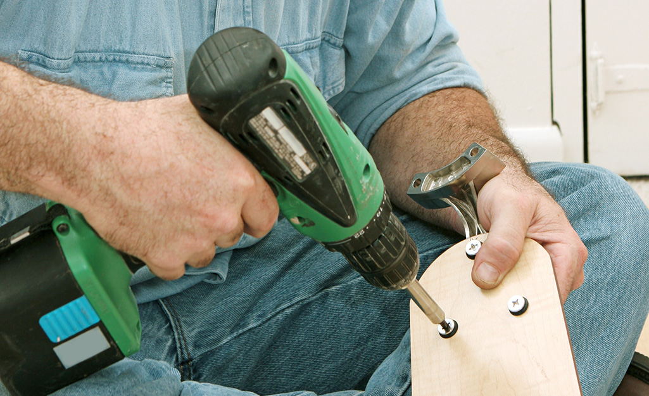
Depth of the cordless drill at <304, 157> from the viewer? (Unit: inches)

19 in.

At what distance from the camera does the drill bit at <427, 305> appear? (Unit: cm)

57 cm.

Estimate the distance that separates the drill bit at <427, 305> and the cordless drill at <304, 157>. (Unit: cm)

15 cm.

